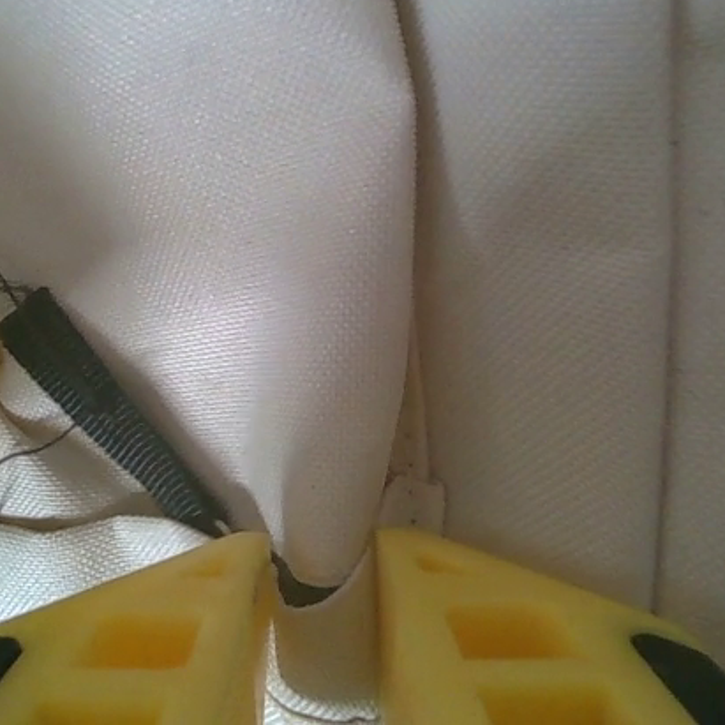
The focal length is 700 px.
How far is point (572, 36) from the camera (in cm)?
6.9
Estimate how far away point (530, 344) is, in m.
0.079
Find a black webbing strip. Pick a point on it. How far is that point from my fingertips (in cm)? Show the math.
Where the fingertips would meet: pixel (321, 566), depth: about 9.3 cm
Black webbing strip: pixel (37, 332), depth: about 10.9 cm
Ahead = object depth - fingertip depth = 10.9 - 9.3 = 1.6 cm
Right of the fingertips: about -4.4 cm
Down from the fingertips: about -3.1 cm
Distance = sqrt(ahead^2 + right^2 + down^2) = sqrt(1.6^2 + (-4.4)^2 + (-3.1)^2) = 5.6 cm
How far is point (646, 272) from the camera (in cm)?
7.1
